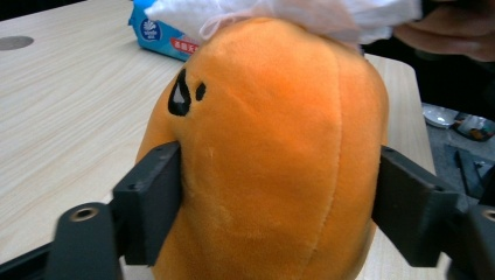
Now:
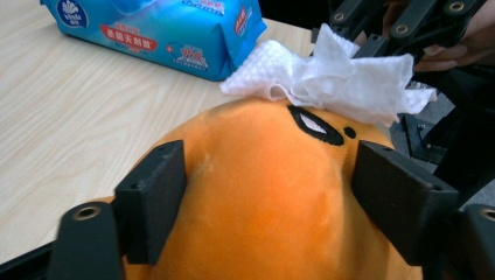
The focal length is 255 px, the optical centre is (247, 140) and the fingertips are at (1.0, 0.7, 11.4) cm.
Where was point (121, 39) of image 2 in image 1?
[185, 48]
